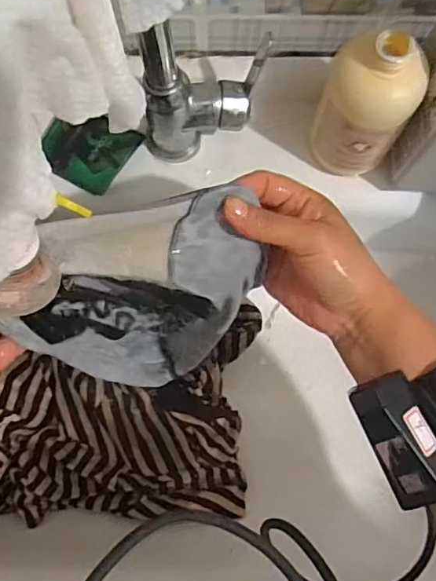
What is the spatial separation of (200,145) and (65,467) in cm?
32.9

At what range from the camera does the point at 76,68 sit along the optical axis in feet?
0.661

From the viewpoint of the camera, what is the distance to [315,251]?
12.46 inches

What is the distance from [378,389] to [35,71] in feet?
0.738

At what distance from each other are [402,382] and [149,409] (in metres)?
0.271

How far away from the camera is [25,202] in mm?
204

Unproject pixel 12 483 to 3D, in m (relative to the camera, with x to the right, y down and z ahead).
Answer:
(-0.198, 0.185, 0.515)

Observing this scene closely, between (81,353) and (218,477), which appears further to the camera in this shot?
(218,477)

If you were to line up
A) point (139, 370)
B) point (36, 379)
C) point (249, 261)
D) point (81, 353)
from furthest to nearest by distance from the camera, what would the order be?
point (36, 379) > point (139, 370) > point (81, 353) > point (249, 261)

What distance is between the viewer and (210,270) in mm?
353

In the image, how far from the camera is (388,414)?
0.286m

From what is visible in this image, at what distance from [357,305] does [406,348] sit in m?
0.038

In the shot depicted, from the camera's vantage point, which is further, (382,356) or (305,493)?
(305,493)

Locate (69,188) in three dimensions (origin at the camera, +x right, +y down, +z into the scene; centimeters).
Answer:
(-13.3, -9.1, 47.5)

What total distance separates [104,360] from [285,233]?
8.49 inches

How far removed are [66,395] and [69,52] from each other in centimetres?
37.2

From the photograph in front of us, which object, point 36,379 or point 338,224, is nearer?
point 338,224

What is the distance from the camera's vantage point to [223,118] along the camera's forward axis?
0.438 meters

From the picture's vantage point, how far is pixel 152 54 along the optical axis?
35.7 centimetres

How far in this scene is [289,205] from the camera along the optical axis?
348 mm

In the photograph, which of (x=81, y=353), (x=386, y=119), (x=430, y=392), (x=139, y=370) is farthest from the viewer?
(x=139, y=370)

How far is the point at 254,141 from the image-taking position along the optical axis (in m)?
0.487

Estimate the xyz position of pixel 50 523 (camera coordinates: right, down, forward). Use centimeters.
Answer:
(-15.3, 21.3, 49.2)
